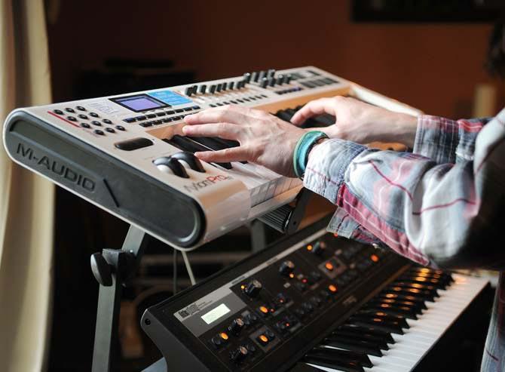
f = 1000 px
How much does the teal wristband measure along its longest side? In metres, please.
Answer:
0.07 m
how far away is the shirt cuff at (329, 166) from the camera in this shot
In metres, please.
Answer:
1.49 m
